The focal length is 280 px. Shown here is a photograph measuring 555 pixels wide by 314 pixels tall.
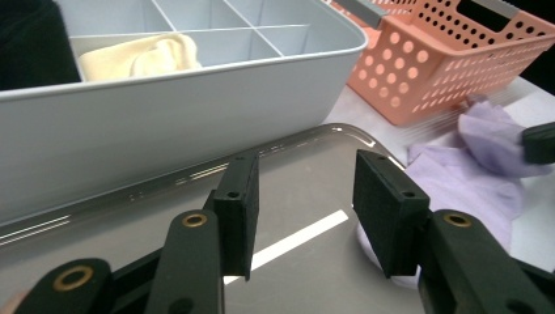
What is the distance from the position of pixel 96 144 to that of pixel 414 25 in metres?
0.526

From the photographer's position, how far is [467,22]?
1.382 feet

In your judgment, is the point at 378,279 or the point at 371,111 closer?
the point at 378,279

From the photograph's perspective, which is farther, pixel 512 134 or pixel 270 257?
pixel 512 134

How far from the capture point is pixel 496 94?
376 millimetres

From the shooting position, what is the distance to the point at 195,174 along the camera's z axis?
179 mm

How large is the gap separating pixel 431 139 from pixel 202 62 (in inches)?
8.64

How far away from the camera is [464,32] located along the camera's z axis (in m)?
0.428

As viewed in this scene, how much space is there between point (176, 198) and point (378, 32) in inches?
8.91

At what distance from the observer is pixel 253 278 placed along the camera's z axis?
0.477ft

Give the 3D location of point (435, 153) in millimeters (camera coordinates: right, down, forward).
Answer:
(135, -2, 240)

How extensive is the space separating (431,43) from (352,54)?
0.247 ft

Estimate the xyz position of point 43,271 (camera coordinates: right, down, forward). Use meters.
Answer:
(-0.105, 0.052, 0.127)

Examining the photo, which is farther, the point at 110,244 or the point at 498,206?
the point at 498,206

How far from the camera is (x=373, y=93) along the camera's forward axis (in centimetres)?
27.7

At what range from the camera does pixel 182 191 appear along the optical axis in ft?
0.559

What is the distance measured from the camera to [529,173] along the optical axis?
22.0 centimetres

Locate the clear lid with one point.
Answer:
[288, 190]
